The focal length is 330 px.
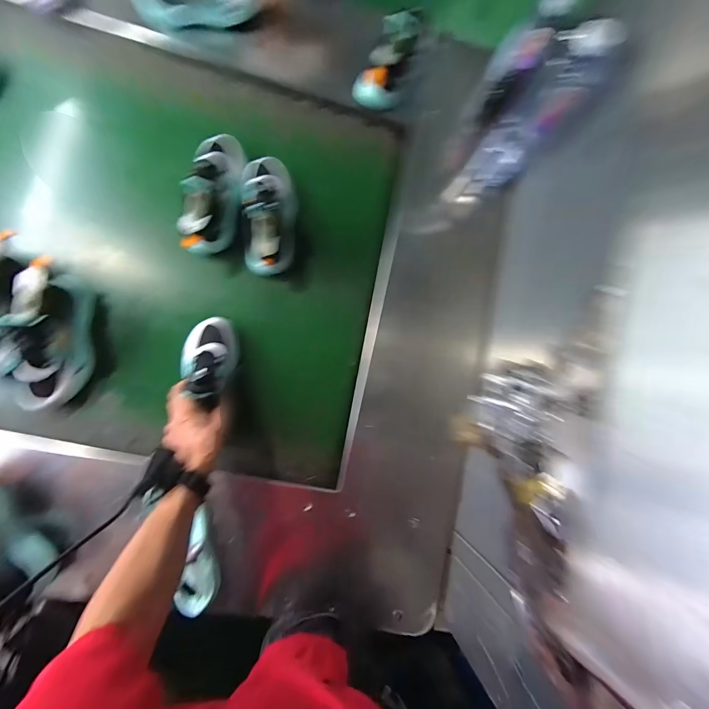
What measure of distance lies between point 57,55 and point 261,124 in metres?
0.504

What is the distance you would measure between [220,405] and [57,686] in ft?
1.311

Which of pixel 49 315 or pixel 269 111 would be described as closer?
pixel 49 315

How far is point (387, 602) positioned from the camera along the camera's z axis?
699mm

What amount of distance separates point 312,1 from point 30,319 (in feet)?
3.031

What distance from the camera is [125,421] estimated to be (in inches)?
24.49

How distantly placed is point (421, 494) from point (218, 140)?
2.605ft

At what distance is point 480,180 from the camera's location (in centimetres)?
74.4

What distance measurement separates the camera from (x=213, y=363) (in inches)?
23.55

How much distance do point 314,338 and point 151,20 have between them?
0.682 meters

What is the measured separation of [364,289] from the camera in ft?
2.231

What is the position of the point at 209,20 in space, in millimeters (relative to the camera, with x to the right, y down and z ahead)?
(-271, -625, 625)

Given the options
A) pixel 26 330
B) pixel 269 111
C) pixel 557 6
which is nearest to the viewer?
pixel 26 330

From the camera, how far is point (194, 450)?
20.09 inches

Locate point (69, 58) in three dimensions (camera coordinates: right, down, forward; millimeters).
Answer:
(-631, -655, 740)

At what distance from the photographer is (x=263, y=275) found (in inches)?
25.56

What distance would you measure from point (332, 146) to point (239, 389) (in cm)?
52.2

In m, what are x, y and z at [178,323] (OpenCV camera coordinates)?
(-0.338, -0.059, 0.640)

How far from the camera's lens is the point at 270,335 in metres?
0.647

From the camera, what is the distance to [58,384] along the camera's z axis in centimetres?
57.5

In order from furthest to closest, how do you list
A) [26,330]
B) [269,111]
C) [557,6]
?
[269,111]
[557,6]
[26,330]

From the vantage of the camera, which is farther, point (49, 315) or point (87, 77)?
point (87, 77)

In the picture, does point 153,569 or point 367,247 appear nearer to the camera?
point 153,569
